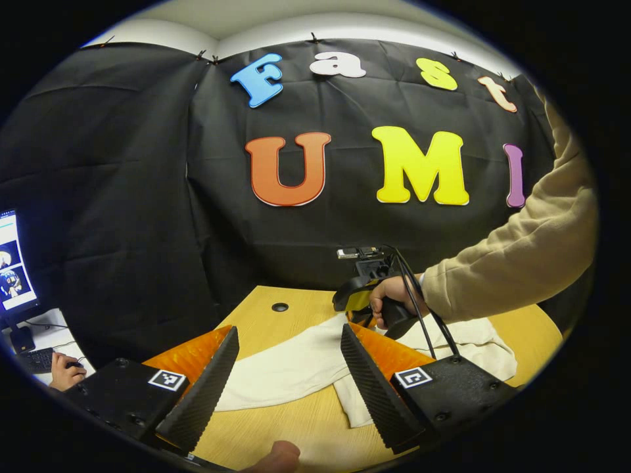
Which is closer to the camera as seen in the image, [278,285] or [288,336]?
[288,336]

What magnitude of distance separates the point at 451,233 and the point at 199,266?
0.978 meters

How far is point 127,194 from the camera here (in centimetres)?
51.1

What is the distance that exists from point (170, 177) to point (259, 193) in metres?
0.367

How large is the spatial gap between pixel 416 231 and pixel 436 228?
75 millimetres

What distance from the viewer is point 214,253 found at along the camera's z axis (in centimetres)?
79.3

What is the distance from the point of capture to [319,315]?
57.3cm

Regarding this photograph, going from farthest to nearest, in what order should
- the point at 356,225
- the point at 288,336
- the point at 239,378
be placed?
the point at 356,225, the point at 288,336, the point at 239,378

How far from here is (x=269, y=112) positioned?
653 mm

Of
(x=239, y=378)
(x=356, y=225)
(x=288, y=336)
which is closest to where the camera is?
(x=239, y=378)

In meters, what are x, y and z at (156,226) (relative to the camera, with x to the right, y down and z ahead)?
(-0.586, -0.045, 0.617)

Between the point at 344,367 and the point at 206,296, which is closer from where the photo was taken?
the point at 344,367

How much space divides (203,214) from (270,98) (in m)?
0.592

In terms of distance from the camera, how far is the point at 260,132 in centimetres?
66.9

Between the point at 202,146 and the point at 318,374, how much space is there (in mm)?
903

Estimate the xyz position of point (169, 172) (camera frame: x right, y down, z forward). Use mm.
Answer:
(-548, -286, 626)

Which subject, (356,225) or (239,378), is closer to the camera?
(239,378)

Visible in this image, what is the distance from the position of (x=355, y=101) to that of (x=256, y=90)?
0.394 metres

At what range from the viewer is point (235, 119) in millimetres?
666

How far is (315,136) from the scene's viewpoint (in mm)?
650

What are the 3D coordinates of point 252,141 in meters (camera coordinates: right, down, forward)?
(-0.221, -0.400, 0.678)

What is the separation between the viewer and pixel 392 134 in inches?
23.54

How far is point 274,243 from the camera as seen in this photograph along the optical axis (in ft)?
2.426
